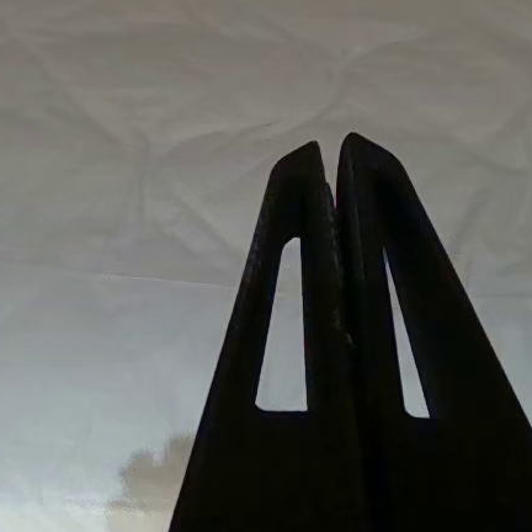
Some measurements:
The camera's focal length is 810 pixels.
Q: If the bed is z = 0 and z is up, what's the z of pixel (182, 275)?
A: 0.0 cm
